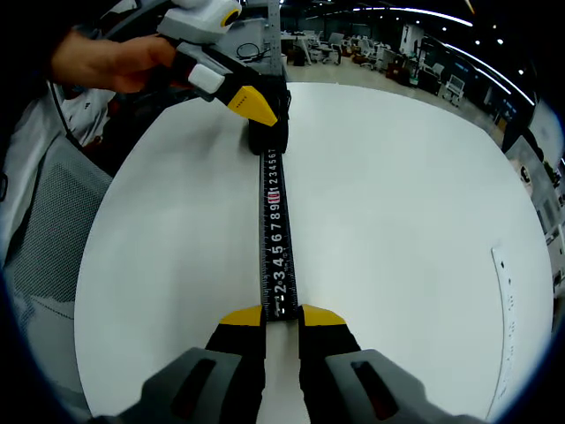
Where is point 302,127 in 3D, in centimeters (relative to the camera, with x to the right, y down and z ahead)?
(2.3, -12.8, 24.5)

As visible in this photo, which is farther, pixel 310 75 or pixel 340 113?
pixel 310 75

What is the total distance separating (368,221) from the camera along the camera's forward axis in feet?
0.534

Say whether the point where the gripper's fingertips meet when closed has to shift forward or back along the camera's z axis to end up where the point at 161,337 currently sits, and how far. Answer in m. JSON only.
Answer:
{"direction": "back", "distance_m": 0.018}

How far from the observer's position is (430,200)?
0.174 metres

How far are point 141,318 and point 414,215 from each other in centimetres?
28.9

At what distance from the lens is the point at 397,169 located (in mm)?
200

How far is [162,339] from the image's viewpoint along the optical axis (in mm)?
107

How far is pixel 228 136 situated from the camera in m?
0.239

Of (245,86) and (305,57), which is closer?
(245,86)

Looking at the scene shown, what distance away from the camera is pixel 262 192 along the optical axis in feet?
0.546

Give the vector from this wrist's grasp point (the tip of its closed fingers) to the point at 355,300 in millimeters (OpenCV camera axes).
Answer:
(49, 2, 1)

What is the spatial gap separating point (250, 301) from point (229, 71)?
20.0 centimetres

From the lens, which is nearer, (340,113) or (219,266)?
(219,266)

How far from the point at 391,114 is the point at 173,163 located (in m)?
0.391

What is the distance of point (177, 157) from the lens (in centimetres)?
22.4

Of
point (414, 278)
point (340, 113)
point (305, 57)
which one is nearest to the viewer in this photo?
point (414, 278)

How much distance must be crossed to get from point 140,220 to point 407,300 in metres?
0.283

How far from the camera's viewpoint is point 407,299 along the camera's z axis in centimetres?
12.2

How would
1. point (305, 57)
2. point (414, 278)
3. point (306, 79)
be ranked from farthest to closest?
point (305, 57) → point (306, 79) → point (414, 278)

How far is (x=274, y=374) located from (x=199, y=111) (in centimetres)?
41.6

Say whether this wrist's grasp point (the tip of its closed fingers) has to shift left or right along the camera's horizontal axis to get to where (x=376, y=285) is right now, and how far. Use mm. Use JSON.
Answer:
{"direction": "right", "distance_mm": 69}

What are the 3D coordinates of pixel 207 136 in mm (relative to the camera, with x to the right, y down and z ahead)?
(-117, -121, 244)

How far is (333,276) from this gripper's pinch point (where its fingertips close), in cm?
3.8

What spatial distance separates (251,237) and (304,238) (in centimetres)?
4.5

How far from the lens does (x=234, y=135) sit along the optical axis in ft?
0.786

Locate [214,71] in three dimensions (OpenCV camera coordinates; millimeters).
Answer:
(-62, -127, 118)
